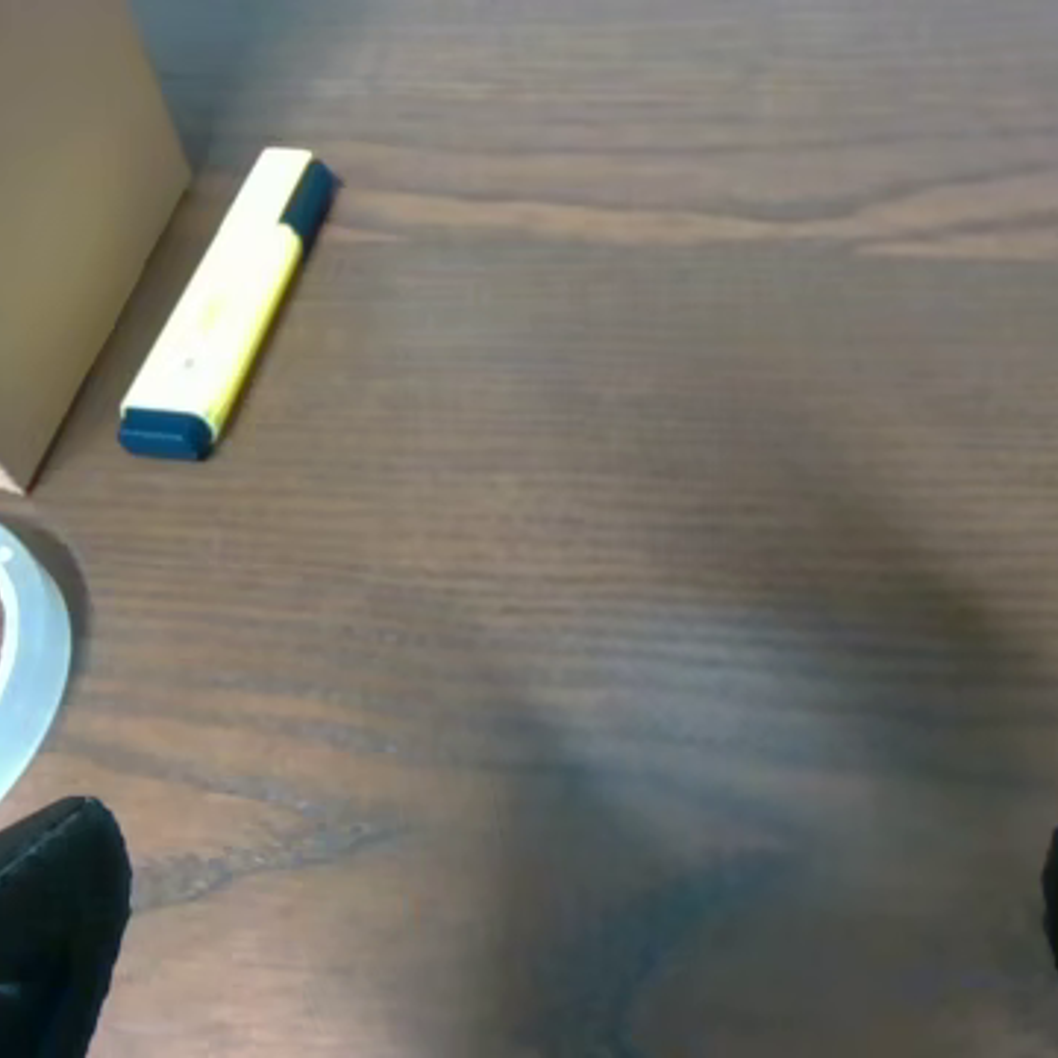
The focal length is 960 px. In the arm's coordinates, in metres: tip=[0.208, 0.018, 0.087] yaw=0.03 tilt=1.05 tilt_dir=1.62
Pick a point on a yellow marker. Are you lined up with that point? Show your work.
Yellow marker: at (177, 407)
Going straight down, the gripper lands at: (596, 1024)
Offset right in the image ≈ -0.107 m
Offset up in the image ≈ 0.139 m
Image right, in the arm's axes = (cos(yaw), sin(yaw)) = (cos(0.03), sin(0.03)) = (1.000, 0.030)
Image up, in the arm's axes = (-sin(yaw), cos(yaw)) = (-0.030, 1.000)
Move = offset right × image right + offset up × image up = -0.107 × (1.000, 0.030) + 0.139 × (-0.030, 1.000) = (-0.111, 0.136) m
Goal = tip + move = (0.208, 0.018) + (-0.111, 0.136) = (0.097, 0.154) m
Length of the move = √((-0.111)² + 0.136²) = 0.176 m
Lined up (within 0.02 m)? 0.176 ≥ 0.02, so no
